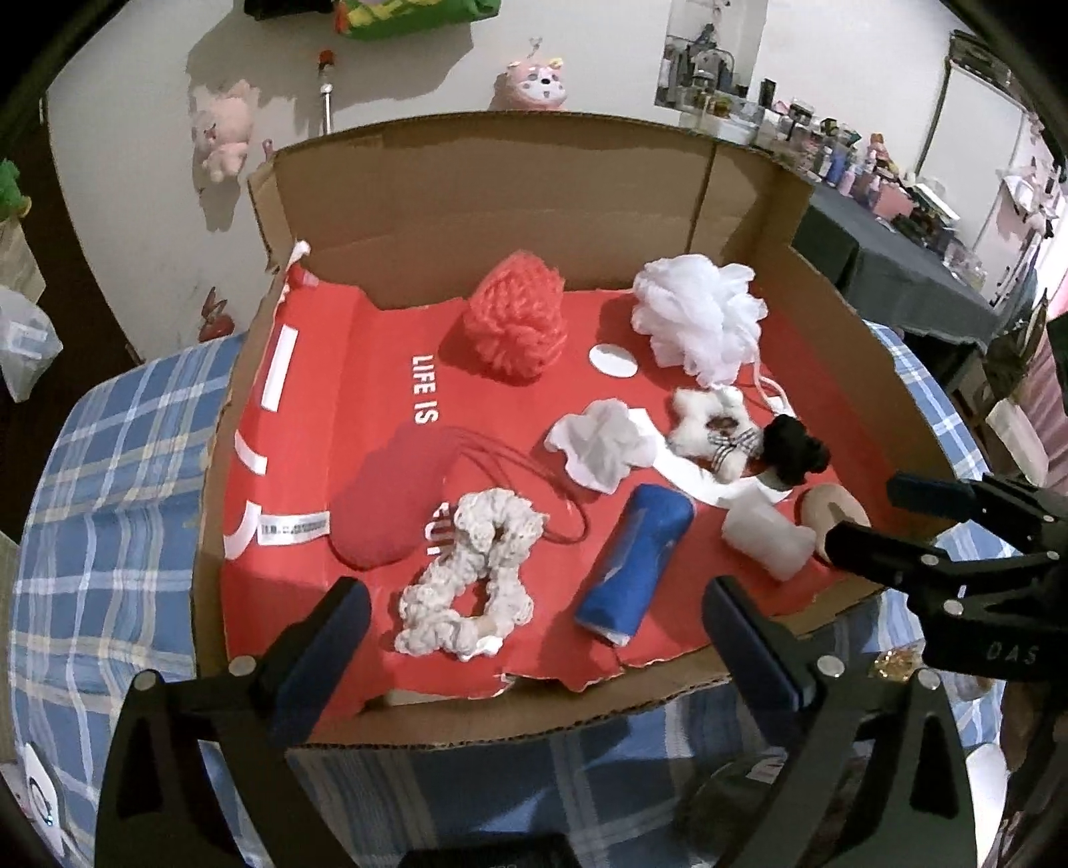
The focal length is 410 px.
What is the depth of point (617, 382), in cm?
24.2
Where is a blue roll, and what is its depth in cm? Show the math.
Position in the image: (654, 519)
Edges: (611, 551), (661, 576)
Size in the image = √((661 - 611)² + (576 - 551)²) = 56 px
Actual size ≈ 2.4 cm
Distance = focal length · actual size / size in the image = 410 · 2.4 / 56 = 17.6 cm
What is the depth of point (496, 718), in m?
0.118
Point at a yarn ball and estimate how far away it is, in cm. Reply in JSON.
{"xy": [513, 320], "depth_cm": 20.6}
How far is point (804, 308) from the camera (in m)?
0.241
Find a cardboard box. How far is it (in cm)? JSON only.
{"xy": [406, 212], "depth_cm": 21.0}
